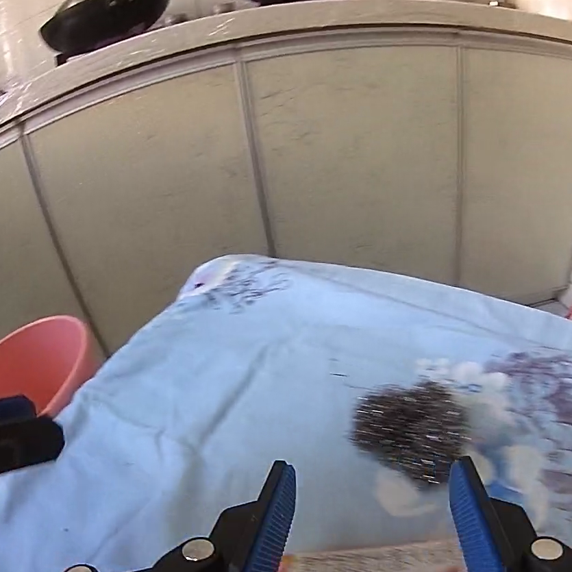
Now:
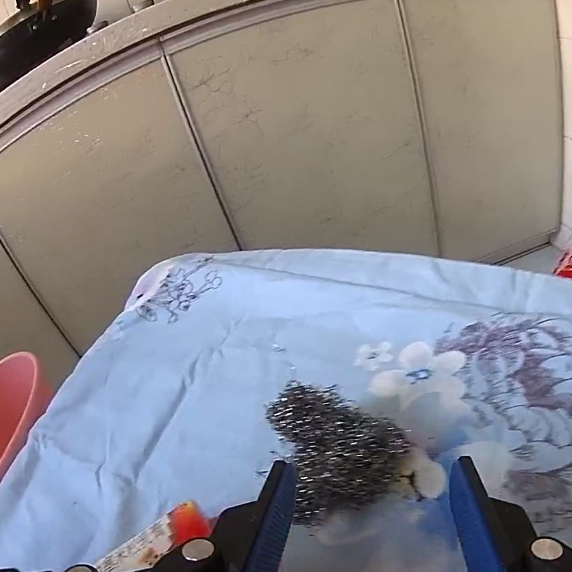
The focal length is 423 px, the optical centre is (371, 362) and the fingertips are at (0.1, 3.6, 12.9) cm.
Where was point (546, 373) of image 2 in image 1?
out of view
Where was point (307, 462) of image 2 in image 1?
[377, 450]
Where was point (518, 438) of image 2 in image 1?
[549, 445]
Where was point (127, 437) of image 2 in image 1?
[192, 409]
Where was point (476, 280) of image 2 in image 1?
[520, 318]
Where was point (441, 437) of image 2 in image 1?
[488, 438]
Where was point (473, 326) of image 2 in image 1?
[517, 354]
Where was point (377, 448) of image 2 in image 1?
[438, 443]
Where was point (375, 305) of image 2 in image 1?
[436, 326]
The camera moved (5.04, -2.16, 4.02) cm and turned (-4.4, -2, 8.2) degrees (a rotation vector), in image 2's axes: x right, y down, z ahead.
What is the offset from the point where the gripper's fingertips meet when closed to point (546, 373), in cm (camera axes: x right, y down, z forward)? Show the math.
In image 1: out of view, so can't triangulate
Depth ≈ 21.6 cm
Right of the camera ≈ 9.5 cm
Down from the camera ≈ 0.6 cm
From the fingertips = (right, down, depth) - fingertips = (9.5, 0.6, 21.6) - (0.1, 3.6, 12.9) = (9.4, -3.0, 8.7) cm
Would the fingertips close on that exact spot? no
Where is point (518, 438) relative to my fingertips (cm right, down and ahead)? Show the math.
In image 1: (549, 445)
Lens distortion: too large to triangulate
Depth ≈ 19.8 cm
Right of the camera ≈ 7.3 cm
Down from the camera ≈ 3.8 cm
From the fingertips = (right, down, depth) - fingertips = (7.3, 3.8, 19.8) - (0.1, 3.6, 12.9) = (7.2, 0.2, 6.9) cm
Would the fingertips close on that exact spot? no
